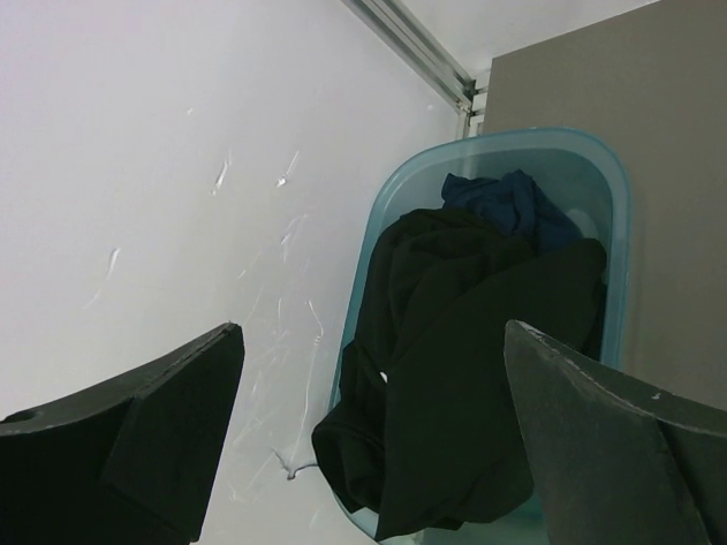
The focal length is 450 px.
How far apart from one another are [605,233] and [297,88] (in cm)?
29.2

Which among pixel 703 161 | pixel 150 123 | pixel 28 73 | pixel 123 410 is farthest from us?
pixel 703 161

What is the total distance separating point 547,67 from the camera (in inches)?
18.63

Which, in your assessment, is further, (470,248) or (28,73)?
(470,248)

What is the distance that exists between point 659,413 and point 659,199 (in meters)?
0.36

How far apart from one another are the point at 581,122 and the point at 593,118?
0.038 ft

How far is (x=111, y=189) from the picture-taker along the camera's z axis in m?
0.30

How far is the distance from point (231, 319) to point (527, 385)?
291 millimetres

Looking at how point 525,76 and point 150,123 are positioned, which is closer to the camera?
point 150,123

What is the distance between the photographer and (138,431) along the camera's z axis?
3.34 inches

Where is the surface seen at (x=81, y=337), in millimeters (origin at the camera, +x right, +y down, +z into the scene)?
(-185, 42, 294)

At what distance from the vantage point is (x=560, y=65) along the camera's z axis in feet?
1.52

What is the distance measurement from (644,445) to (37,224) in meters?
0.33

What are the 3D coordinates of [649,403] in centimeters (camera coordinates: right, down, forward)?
(5.0, 2.3, 7.8)

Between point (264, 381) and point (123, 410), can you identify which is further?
point (264, 381)

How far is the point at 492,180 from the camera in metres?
0.43

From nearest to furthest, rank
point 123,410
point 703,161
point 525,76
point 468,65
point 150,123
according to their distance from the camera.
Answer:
point 123,410 → point 150,123 → point 703,161 → point 525,76 → point 468,65

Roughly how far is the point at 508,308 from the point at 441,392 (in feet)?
0.26

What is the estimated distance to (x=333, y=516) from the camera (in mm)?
455

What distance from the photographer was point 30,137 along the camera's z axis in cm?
27.2

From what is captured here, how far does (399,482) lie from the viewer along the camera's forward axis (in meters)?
0.34

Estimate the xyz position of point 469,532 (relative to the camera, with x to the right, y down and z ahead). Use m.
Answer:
(0.087, 0.215, 0.366)

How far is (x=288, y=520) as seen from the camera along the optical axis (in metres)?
0.42
